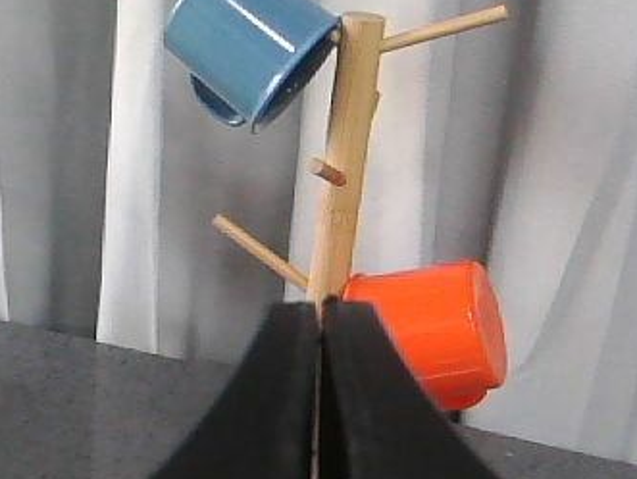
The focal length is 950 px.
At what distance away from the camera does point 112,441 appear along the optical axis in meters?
0.604

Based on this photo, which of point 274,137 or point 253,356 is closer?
point 253,356

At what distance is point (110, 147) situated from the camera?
639 mm

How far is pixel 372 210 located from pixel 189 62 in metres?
0.179

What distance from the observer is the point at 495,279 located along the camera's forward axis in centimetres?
62.0

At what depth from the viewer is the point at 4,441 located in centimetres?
59.2

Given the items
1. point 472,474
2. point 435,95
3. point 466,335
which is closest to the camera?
point 472,474

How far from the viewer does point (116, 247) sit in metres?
0.674

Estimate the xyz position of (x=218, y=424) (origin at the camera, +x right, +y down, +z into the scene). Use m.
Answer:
(-0.009, 0.016, 0.085)

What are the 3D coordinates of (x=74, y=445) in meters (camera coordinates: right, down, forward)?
(-0.149, 0.124, 0.596)

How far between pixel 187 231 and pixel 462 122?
8.25 inches

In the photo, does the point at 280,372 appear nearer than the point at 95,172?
Yes

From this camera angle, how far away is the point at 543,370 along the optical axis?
627 millimetres

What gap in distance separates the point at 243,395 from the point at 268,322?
0.68 inches

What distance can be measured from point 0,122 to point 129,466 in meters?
0.254

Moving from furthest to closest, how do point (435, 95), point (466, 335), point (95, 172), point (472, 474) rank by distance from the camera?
1. point (95, 172)
2. point (435, 95)
3. point (466, 335)
4. point (472, 474)

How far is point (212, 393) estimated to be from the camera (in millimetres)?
660

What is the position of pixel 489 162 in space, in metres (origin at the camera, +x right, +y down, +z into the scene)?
(0.110, -0.049, 0.607)

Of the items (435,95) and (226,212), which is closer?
(435,95)

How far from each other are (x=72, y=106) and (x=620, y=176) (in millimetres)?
375

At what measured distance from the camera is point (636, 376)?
0.621 metres

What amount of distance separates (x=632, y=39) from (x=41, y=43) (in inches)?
15.35

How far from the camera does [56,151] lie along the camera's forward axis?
0.684 meters
